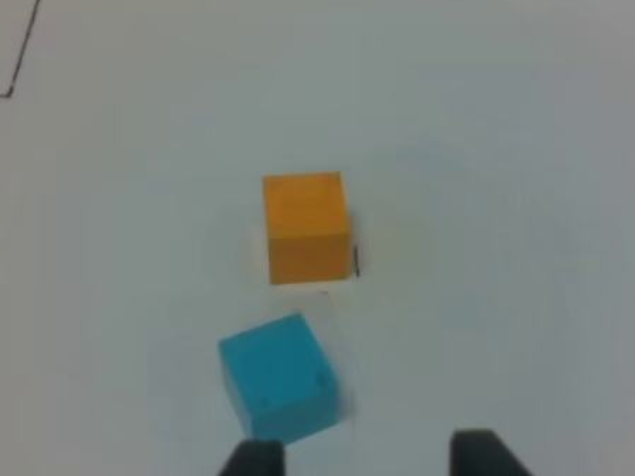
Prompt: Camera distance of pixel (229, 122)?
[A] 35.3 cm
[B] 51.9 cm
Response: [B] 51.9 cm

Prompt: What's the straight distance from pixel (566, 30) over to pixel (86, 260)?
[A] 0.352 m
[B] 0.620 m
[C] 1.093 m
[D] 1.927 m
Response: [A] 0.352 m

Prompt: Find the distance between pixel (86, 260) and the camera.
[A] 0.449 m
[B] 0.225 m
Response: [A] 0.449 m

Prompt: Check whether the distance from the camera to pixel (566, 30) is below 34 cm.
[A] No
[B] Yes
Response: [A] No

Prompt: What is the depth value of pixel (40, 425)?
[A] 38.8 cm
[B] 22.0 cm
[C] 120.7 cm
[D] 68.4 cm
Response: [A] 38.8 cm

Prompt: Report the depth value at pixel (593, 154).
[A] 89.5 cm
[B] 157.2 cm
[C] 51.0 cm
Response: [C] 51.0 cm

